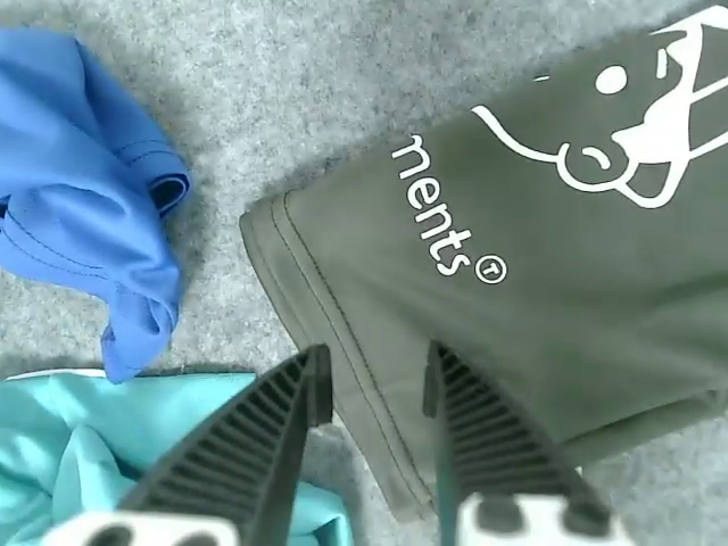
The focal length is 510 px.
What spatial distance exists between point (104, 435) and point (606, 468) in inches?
8.84

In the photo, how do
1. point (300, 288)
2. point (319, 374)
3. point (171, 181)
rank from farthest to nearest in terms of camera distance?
point (300, 288) → point (171, 181) → point (319, 374)

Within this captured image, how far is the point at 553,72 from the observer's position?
205 mm

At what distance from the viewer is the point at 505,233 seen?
0.22 m

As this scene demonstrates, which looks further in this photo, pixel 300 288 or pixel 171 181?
pixel 300 288

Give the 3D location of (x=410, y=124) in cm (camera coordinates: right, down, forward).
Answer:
(2.0, -6.2, 21.3)

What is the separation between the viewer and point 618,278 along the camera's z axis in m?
0.22

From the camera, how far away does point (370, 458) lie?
24.1 cm

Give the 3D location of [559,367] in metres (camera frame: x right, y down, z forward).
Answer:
(0.086, 0.041, 0.227)

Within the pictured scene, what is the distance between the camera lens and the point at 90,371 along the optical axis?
0.24 metres

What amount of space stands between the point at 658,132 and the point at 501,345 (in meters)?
0.11

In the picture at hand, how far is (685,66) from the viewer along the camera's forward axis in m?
0.20

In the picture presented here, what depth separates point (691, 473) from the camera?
0.760ft

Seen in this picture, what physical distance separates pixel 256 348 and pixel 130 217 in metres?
0.09

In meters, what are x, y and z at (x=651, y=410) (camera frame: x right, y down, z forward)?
(0.127, 0.060, 0.227)

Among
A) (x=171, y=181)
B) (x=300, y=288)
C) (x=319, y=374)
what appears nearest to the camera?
(x=319, y=374)

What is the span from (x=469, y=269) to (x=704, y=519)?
0.16 meters

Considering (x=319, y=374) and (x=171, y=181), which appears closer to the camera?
(x=319, y=374)

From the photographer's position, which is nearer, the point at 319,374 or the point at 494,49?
the point at 319,374

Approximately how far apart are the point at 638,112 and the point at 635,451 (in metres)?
0.15

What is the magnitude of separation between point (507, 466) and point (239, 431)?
0.160 ft

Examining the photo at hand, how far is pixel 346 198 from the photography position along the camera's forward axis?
0.721 feet

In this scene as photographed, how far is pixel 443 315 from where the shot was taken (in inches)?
8.89
